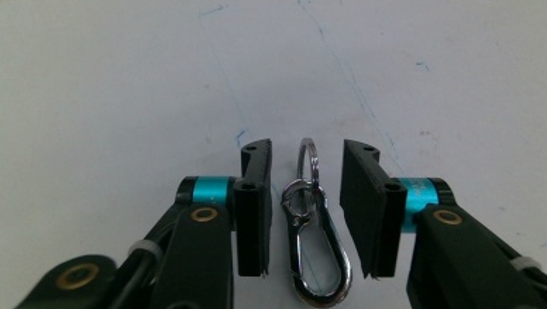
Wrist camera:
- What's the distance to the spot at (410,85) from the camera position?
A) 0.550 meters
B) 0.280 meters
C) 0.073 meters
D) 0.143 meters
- D
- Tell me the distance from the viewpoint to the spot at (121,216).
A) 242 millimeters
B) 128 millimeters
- B
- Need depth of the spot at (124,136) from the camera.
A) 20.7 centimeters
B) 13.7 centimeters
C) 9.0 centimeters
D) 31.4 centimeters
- B
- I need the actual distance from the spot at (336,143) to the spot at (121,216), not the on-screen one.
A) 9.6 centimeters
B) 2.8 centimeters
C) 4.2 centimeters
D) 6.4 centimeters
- A
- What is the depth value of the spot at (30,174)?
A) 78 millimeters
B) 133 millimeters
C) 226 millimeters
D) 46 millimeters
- B
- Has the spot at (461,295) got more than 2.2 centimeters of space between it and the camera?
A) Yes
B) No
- A
